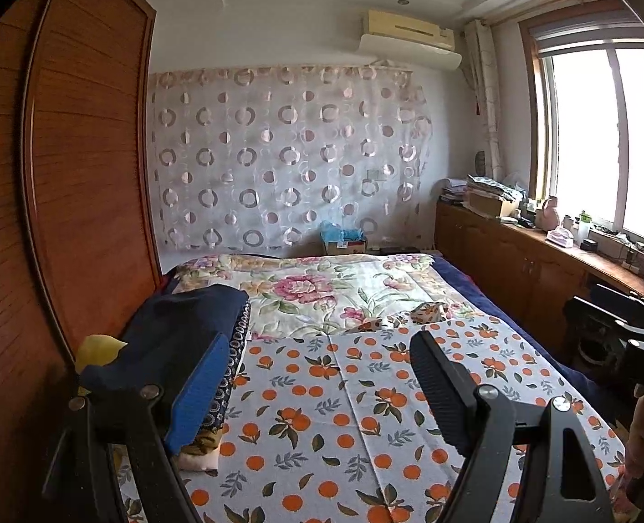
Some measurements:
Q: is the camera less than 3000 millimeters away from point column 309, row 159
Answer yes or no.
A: yes
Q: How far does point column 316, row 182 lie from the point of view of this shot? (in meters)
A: 2.032 meters
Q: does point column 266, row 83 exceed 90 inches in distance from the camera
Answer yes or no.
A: no
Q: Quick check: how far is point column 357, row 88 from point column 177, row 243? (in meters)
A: 1.824 meters
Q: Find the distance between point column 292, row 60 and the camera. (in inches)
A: 65.9 inches
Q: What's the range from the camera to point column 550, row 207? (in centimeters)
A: 129.2 centimeters
